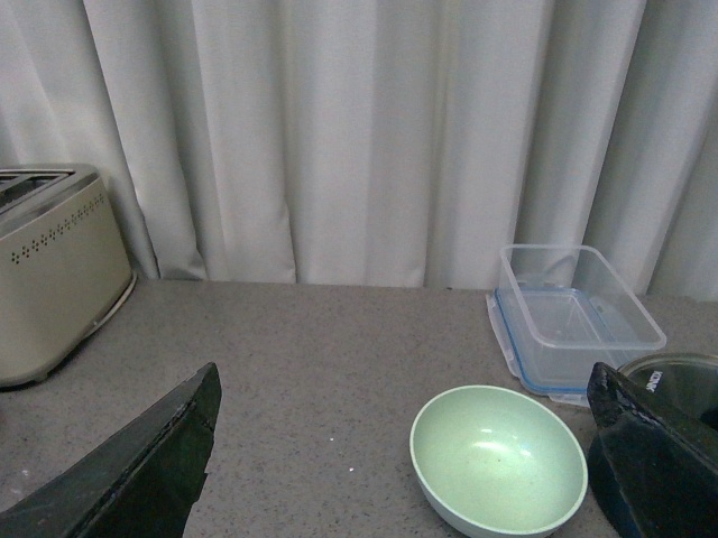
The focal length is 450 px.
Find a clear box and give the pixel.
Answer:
[573, 319]

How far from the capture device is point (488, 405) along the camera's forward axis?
1.365 ft

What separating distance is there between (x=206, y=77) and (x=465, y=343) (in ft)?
1.46

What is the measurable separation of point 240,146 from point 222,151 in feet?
0.08

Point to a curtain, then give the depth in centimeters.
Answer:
[337, 135], 55.6 centimeters

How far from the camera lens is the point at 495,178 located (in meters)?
0.58

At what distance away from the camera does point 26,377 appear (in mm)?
482

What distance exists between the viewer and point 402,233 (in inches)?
24.49

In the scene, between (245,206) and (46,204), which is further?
(245,206)

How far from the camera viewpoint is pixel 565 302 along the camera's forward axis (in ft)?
2.07

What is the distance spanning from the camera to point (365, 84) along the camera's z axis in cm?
52.5

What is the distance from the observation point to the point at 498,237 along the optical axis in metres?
0.62

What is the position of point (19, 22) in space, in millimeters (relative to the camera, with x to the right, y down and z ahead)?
(-386, -286, 504)

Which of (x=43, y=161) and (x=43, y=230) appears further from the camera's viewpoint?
(x=43, y=161)

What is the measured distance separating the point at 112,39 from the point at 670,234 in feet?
2.47

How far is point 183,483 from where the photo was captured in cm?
8.3

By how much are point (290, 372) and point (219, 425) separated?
97mm

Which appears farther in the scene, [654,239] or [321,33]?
[654,239]

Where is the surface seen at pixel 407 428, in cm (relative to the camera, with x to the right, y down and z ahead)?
(4.8, 15.2, 43.9)

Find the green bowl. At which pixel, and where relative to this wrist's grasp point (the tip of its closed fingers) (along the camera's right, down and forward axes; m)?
[499,460], offset (0.119, 0.146, 0.302)
